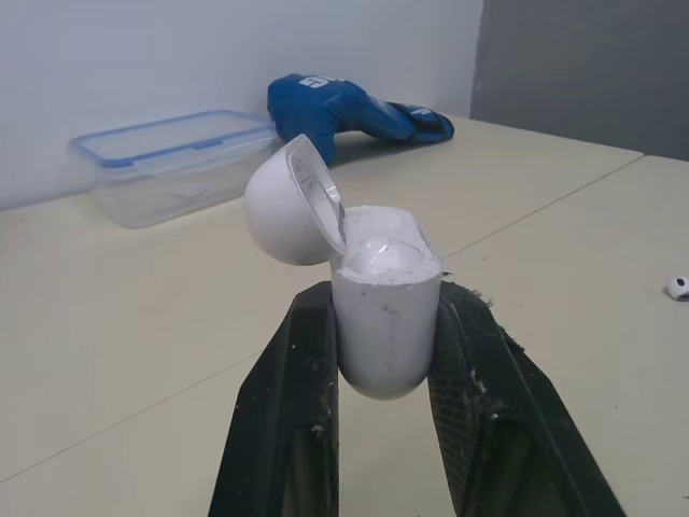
Input: What's nearer the camera in this picture, the spot at pixel x=488, y=84 or the earbud case located at x=385, y=313?
Output: earbud case located at x=385, y=313
Input: What's nearer the camera in this picture, the spot at pixel x=239, y=109 or the lid located at x=284, y=205?
Output: lid located at x=284, y=205
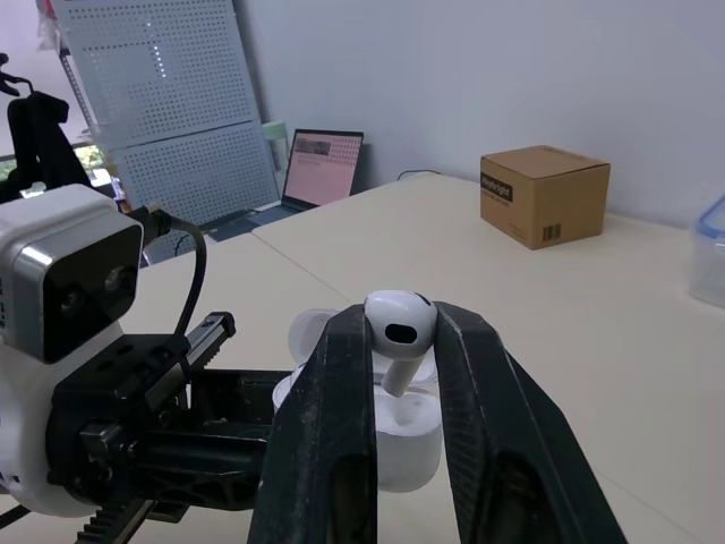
Input: What's nearer the camera in this picture, the stemmed white earbud located at x=399, y=321 or the spot at pixel x=591, y=236?
Output: stemmed white earbud located at x=399, y=321
Input: What's nearer the camera in this picture, the spot at pixel x=702, y=279 or the spot at pixel x=414, y=342?
Output: spot at pixel x=414, y=342
